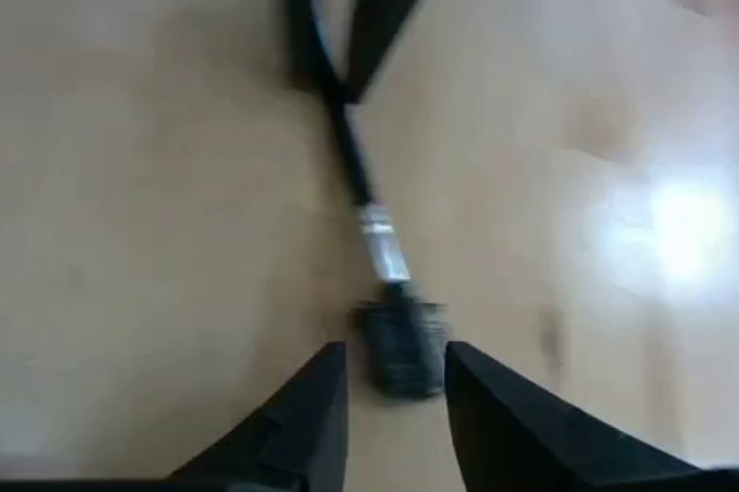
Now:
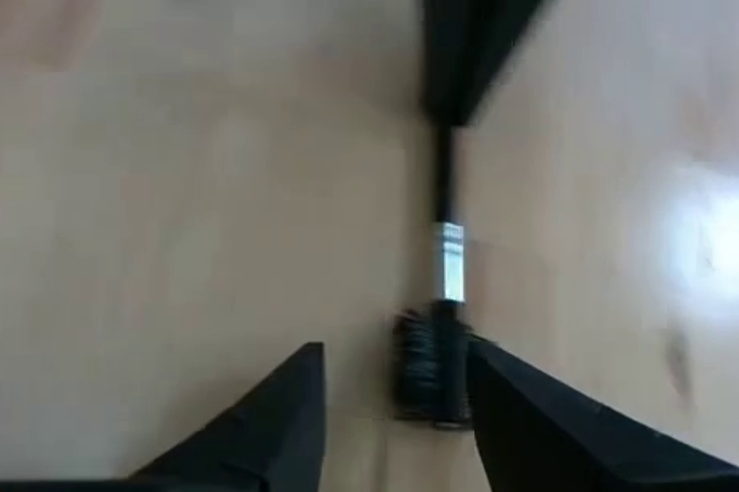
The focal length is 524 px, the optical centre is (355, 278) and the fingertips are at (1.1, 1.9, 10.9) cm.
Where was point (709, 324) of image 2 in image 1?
[585, 304]
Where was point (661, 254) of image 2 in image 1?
[543, 237]
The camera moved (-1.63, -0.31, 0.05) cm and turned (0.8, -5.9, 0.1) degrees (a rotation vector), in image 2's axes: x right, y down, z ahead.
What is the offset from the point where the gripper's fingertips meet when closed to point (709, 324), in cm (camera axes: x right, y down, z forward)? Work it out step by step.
Same point in image 1: (585, 304)
Lens distortion: small
With the camera's turn undone = (585, 304) rotated by (-0.8, 5.9, -0.1) degrees = (653, 312)
Parallax in x = 653 - 709 = -56 px
Pixels from centre = 653 - 355 = 298 px
Depth = (focal length * move right - pixels from centre * move ahead) / parallax = (524 * (-1.63) - 298 * 0.05) / (-56) = (-854.12 - 14.9) / (-56) = -869.02 / (-56) = 15.5 cm
Right of the camera = (x - centre x) * depth / focal length = (709 - 355) * 15.5 / 524 = 10.5 cm
Down from the camera = (y - centre y) * depth / focal length = (324 - 278) * 15.5 / 524 = 1.4 cm
From the fingertips = (right, down, depth) - fingertips = (10.5, 1.4, 15.5) - (1.1, 1.9, 10.9) = (9.4, -0.5, 4.6) cm
If I closed now, would that point be between the fingertips? no
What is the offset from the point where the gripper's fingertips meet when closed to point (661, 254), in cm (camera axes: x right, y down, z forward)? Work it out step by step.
Same point in image 1: (543, 237)
Lens distortion: small
With the camera's turn undone = (543, 237) rotated by (-0.8, 5.9, -0.1) degrees = (606, 242)
Parallax in x = 606 - 661 = -55 px
Pixels from centre = 606 - 355 = 251 px
Depth = (focal length * move right - pixels from centre * move ahead) / parallax = (524 * (-1.63) - 251 * 0.05) / (-55) = (-854.12 - 12.55) / (-55) = -866.67 / (-55) = 15.8 cm
Right of the camera = (x - centre x) * depth / focal length = (661 - 355) * 15.8 / 524 = 9.2 cm
Down from the camera = (y - centre y) * depth / focal length = (254 - 278) * 15.8 / 524 = -0.7 cm
From the fingertips = (right, down, depth) - fingertips = (9.2, -0.7, 15.8) - (1.1, 1.9, 10.9) = (8.1, -2.6, 4.9) cm
If I closed now, would that point be between the fingertips? no
